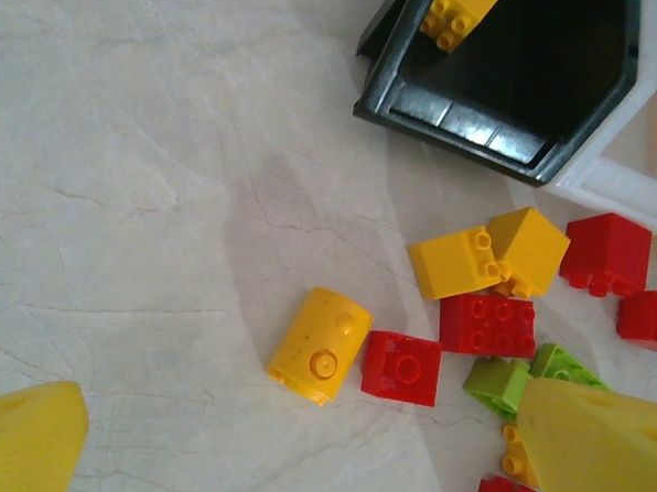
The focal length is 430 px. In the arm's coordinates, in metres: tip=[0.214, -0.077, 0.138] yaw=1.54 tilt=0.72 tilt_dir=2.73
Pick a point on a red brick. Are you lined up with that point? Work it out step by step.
Red brick: pixel (404, 368)
Spot straight below the gripper: (220, 364)
Gap right in the picture ≈ 0.086 m
Gap up in the picture ≈ -0.003 m
Picture right, in the arm's axes = (cos(yaw), sin(yaw)) = (cos(1.54), sin(1.54)) = (0.031, 1.000)
Picture up, in the arm's axes = (-sin(yaw), cos(yaw)) = (-1.000, 0.031)
Move = gap right · picture right + gap up · picture up = 0.086 · (0.031, 1.000) + (-0.003) · (-1.000, 0.031) = (0.006, 0.086) m
New position = tip + move = (0.214, -0.077) + (0.006, 0.086) = (0.220, 0.009) m
Length of the move = √(0.006² + 0.086²) = 0.086 m
Lined up (within 0.02 m)? 0.086 ≥ 0.02, so no
